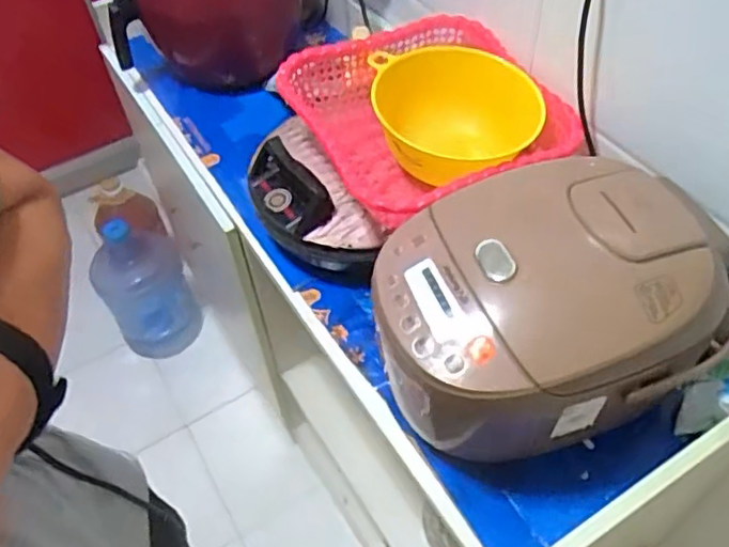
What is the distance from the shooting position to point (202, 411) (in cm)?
161.5

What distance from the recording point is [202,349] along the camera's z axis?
5.603 feet

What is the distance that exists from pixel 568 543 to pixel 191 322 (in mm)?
1263

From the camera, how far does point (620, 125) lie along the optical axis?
0.859 meters

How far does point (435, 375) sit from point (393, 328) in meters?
0.068

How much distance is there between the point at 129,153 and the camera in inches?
73.60

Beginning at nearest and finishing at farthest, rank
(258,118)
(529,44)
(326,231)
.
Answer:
(326,231)
(529,44)
(258,118)

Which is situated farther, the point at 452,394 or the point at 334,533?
the point at 334,533

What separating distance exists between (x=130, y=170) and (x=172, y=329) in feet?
1.690

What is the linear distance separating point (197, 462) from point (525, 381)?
1.134 m

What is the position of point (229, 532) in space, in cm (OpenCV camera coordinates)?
(-29.2, 56.0, 145.8)

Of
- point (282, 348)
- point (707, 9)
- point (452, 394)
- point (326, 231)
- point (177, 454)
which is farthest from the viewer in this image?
point (177, 454)

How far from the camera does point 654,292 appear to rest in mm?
617

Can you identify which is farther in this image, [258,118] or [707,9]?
[258,118]

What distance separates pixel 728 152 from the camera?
0.757 metres

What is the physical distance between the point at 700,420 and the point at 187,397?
121.2 cm

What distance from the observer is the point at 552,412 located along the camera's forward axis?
0.627 metres

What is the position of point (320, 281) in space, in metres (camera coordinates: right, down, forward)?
(-0.060, 0.011, 0.920)

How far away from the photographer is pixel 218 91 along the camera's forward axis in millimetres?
1207

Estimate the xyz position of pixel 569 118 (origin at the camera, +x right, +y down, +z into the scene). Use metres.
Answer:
(0.258, -0.196, 0.852)

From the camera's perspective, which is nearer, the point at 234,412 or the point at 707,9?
the point at 707,9

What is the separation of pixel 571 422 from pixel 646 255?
173mm

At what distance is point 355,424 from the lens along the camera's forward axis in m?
1.250
